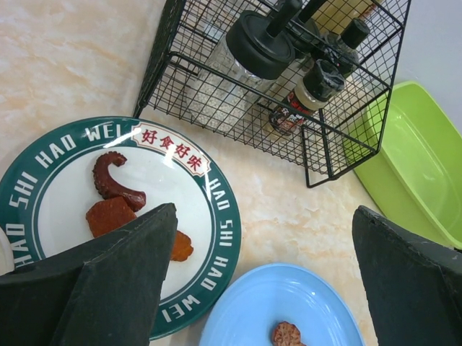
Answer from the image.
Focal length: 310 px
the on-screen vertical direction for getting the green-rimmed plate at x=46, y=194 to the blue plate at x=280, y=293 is down
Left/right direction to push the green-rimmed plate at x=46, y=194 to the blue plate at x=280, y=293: right.
